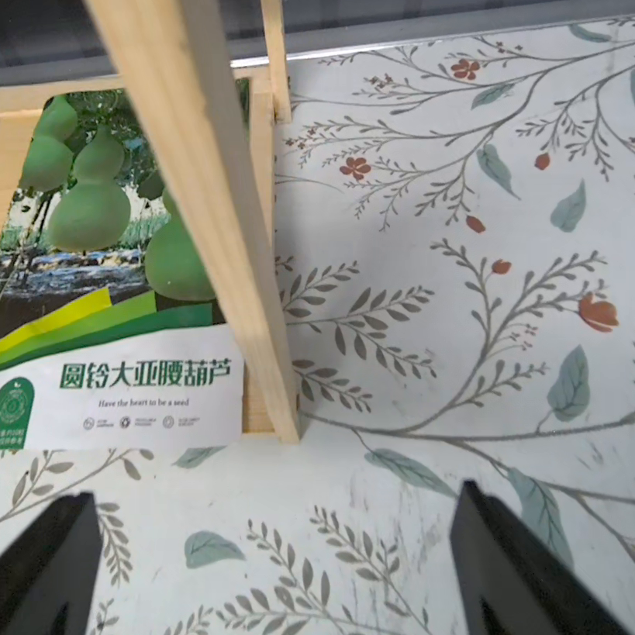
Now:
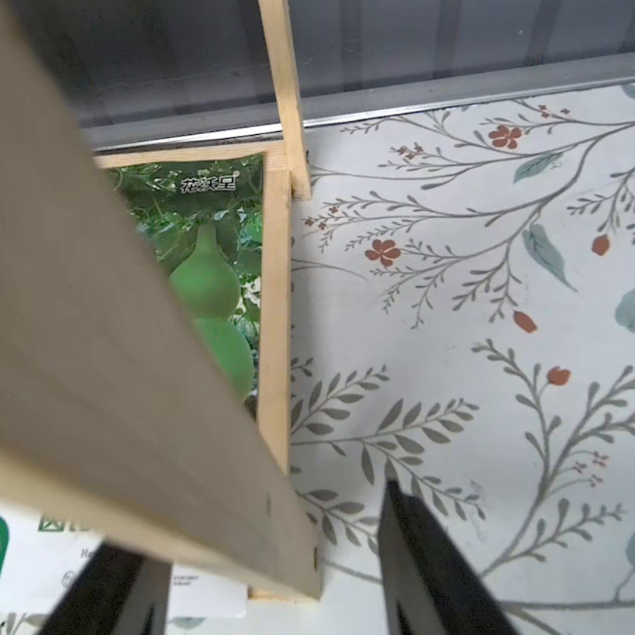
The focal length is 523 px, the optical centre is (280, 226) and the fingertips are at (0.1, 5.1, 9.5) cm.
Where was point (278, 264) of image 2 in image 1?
[263, 175]
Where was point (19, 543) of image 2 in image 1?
[44, 398]
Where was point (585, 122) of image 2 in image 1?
[535, 57]
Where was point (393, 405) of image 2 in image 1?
[362, 293]
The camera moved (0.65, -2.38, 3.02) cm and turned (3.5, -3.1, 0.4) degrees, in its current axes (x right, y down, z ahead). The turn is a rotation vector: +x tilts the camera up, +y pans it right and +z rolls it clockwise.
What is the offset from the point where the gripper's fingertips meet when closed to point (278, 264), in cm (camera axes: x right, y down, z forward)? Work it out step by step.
In image 1: (263, 175)
Lens distortion: small, but non-square pixels can throw off triangulation
Estimated depth ≈ 22.7 cm
Right of the camera = (x - centre x) * depth / focal length = (278 - 280) * 22.7 / 523 = -0.1 cm
Down from the camera = (y - centre y) * depth / focal length = (264 - 226) * 22.7 / 523 = 1.6 cm
Offset = (right, down, depth) - fingertips = (-0.1, 1.6, 22.7) - (0.1, 5.1, 9.5) = (-0.2, -3.5, 13.2) cm
Would closing now pinch that exact spot? no
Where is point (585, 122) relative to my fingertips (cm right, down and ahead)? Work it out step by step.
In image 1: (535, 57)
Lens distortion: small, but non-square pixels can throw off triangulation
Estimated depth ≈ 27.5 cm
Right of the camera ≈ 16.1 cm
Down from the camera ≈ -5.1 cm
Offset = (right, down, depth) - fingertips = (16.1, -5.1, 27.5) - (0.1, 5.1, 9.5) = (16.0, -10.2, 18.0) cm
Would closing now pinch that exact spot? no
